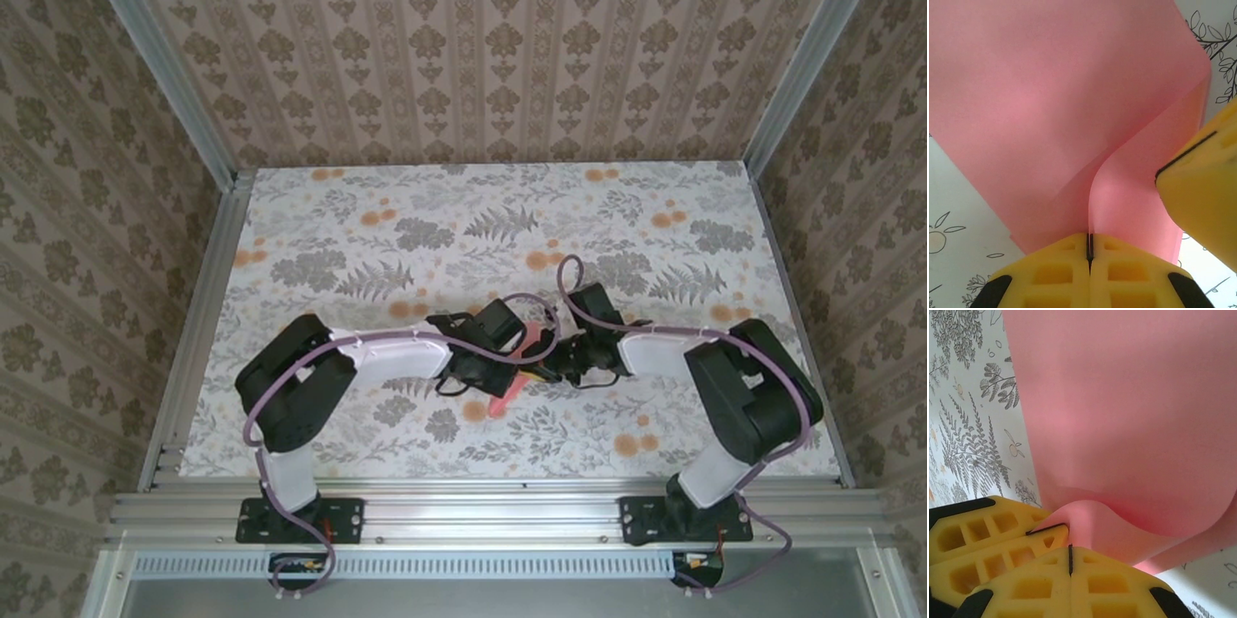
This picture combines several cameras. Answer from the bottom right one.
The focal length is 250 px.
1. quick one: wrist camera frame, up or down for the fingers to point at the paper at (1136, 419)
up
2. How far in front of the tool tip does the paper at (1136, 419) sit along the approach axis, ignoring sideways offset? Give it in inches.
0.4
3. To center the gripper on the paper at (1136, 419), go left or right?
right
